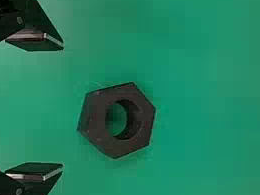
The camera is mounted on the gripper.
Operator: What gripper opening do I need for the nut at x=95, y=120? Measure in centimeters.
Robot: 9.8
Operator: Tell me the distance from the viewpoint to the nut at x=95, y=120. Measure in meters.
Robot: 0.250
